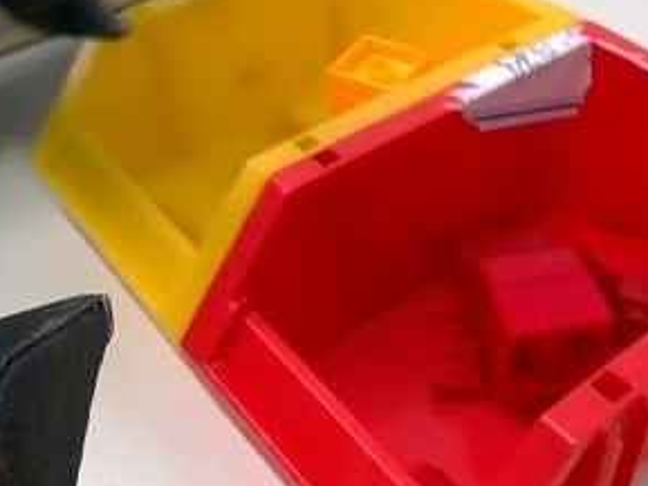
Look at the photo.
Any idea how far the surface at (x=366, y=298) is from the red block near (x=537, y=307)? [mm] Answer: 64
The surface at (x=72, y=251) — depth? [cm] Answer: 35.9
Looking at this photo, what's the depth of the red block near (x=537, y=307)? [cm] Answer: 27.0
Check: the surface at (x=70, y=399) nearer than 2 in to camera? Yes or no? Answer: no
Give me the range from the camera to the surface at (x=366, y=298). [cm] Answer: 30.9
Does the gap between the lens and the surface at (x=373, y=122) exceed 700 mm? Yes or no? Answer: no
